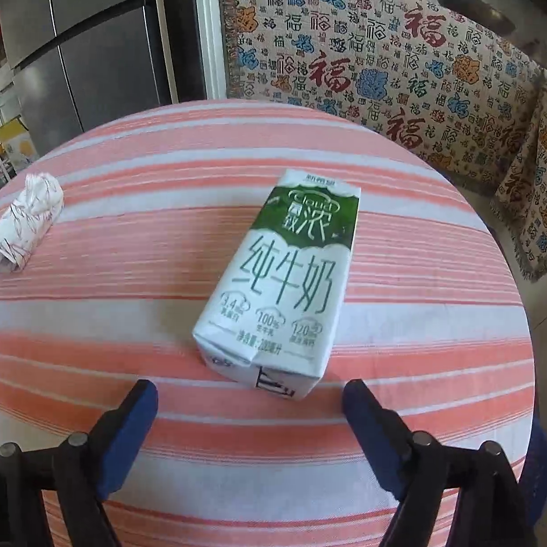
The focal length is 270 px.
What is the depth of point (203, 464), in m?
0.109
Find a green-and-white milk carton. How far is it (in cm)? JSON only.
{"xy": [285, 283], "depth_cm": 11.4}
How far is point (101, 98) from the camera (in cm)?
65.5
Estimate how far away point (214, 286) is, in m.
0.161
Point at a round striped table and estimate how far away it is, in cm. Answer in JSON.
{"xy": [119, 247], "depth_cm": 17.9}
